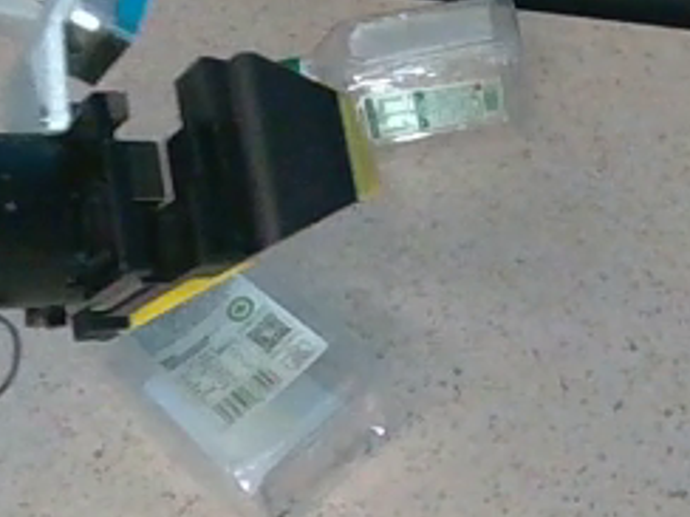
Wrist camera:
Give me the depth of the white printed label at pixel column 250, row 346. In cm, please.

Approximately 47.6 centimeters.

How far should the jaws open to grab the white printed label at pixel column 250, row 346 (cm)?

Approximately 5.5 centimeters.

